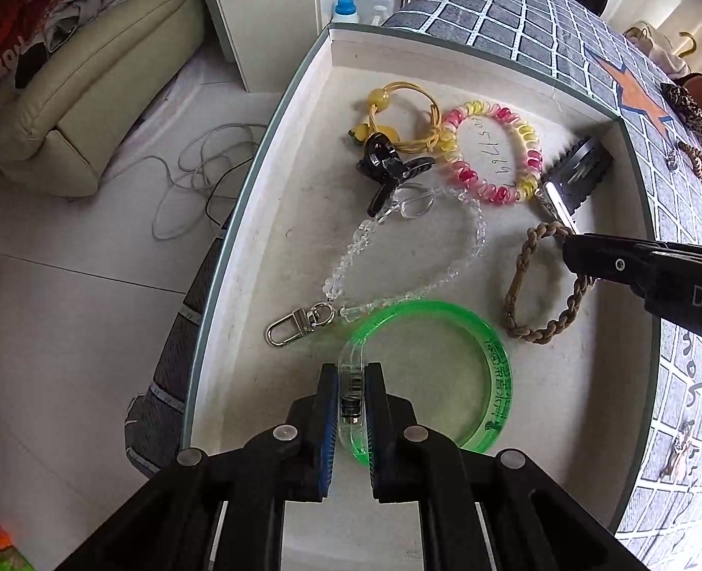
Please estimate how far the shallow box at (309, 63) lies from pixel (157, 359). Measure in centimetres. Use a full sentence. Measured in 3D, the distance from the shallow box at (309, 63) to pixel (157, 359) is 78.5 cm.
I'd like to know which is nearer the camera: the shallow box at (309, 63) or pixel (151, 304). Use a full sentence. When the shallow box at (309, 63) and pixel (151, 304) are compared by distance to the camera, the closer is the shallow box at (309, 63).
Please give distance of pixel (412, 303) from pixel (403, 364). Measure in centimetres. Use a full sentence. The actual distance between pixel (412, 303) and pixel (403, 364) is close to 2.6 cm.
What distance separates pixel (151, 304) from pixel (367, 112), in centimetres? Tell me briefly. Straight-line distance, pixel (151, 304) to pixel (367, 112): 78.0 cm.
Is the gap between the camera and pixel (381, 231) smaller than 8 cm? no
If I'm looking through this camera, how far away is pixel (224, 269), in centimetres? Tell me briefly. The depth at pixel (224, 269) is 11.0 cm.
What's the length of the vector from pixel (224, 269) to pixel (381, 231), in centimetres? Use a full sentence. The segment joining pixel (224, 269) and pixel (381, 231) has a length of 7.2 cm.
Ranking pixel (367, 112) and pixel (412, 303) by distance from the camera, which comes out farther? Use a full sentence. Of pixel (367, 112) and pixel (412, 303), the more distant from the viewpoint is pixel (367, 112).
